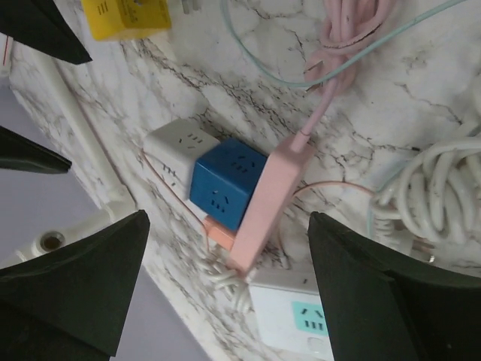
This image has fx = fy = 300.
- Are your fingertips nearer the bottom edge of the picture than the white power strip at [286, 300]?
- no
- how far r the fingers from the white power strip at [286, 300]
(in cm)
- 15.2 cm
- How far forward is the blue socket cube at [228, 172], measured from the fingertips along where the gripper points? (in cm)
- 9.8 cm
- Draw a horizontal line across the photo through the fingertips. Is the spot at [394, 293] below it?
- yes
